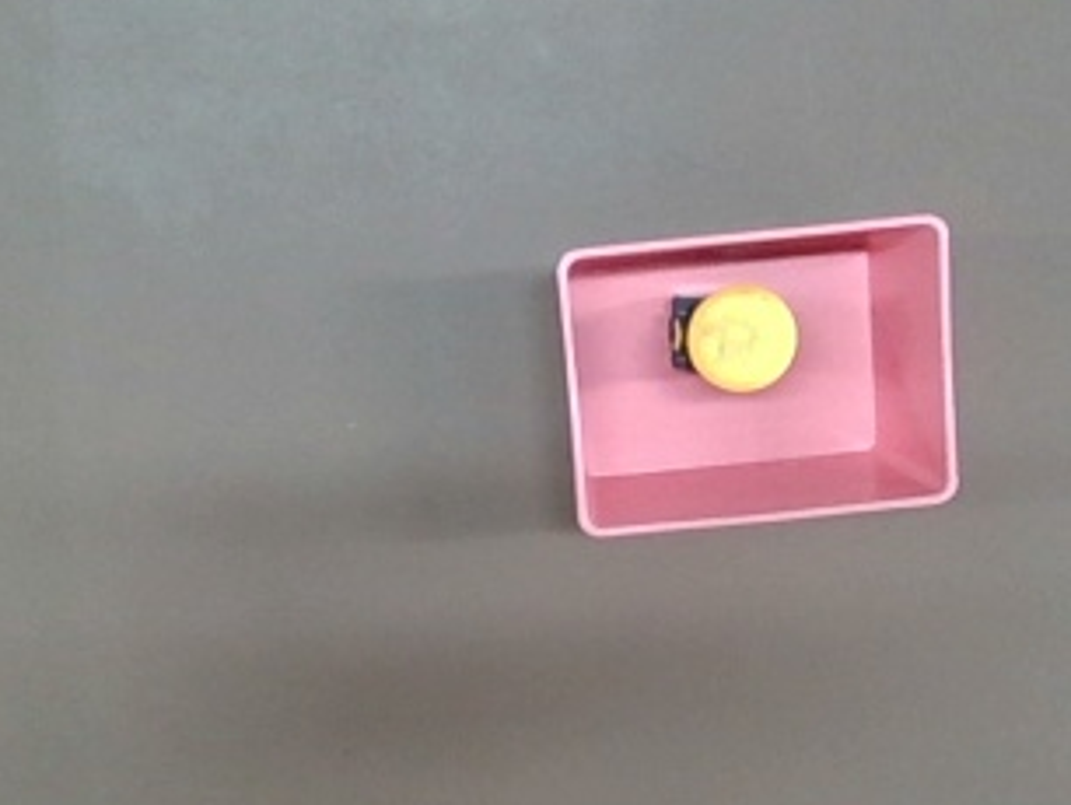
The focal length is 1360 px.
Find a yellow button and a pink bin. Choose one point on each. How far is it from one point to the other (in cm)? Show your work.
Yellow button: pixel (743, 337), depth ≈ 48.8 cm
Pink bin: pixel (852, 432), depth ≈ 57.4 cm
Difference in the image plane ≈ 7.4 cm
Depth difference = 57.4 − 48.8 = 8.6 cm
Straight-line distance = √(difference in the image plane² + depth difference²) = √(7.4² + 8.6²) = 11.3 cm
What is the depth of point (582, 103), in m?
0.56
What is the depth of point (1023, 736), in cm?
59.8
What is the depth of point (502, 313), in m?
0.57
